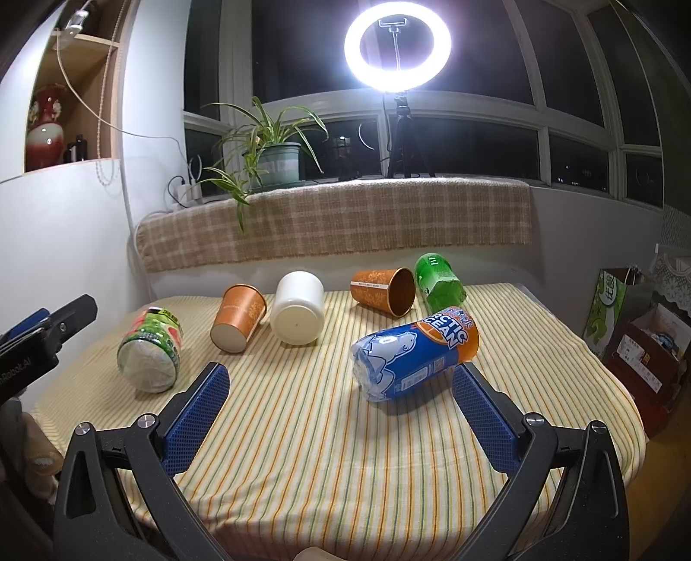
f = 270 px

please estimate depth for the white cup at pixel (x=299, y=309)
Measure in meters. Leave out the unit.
0.320
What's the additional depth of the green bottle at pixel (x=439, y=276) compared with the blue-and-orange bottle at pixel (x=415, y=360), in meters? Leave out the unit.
0.149
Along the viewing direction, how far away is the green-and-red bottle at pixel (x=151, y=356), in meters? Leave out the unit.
0.242
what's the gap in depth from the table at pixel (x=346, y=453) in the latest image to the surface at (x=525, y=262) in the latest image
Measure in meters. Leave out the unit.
0.289
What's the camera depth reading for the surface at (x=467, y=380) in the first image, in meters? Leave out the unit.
0.093
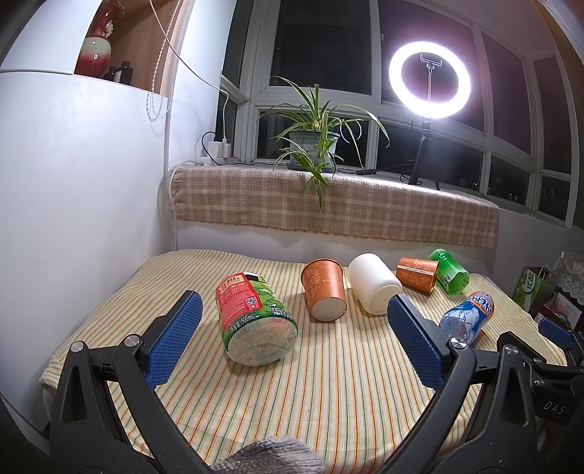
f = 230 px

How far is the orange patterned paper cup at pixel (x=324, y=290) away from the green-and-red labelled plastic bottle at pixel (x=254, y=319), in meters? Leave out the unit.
0.132
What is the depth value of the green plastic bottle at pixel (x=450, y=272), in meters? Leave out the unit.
0.384
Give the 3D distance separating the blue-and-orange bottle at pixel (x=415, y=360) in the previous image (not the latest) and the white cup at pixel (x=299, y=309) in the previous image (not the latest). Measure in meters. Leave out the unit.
0.157
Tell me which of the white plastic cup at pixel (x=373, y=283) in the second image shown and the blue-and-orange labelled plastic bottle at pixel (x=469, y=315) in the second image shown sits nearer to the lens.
blue-and-orange labelled plastic bottle
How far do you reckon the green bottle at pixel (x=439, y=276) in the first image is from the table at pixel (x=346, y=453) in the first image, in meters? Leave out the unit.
0.275
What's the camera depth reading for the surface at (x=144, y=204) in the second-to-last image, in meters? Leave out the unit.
0.573
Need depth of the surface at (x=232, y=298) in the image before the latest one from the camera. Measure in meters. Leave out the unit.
0.351
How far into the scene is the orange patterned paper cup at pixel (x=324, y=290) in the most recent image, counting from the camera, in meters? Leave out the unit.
0.307
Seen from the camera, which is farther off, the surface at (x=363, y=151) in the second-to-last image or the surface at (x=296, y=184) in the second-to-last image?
surface at (x=363, y=151) in the second-to-last image
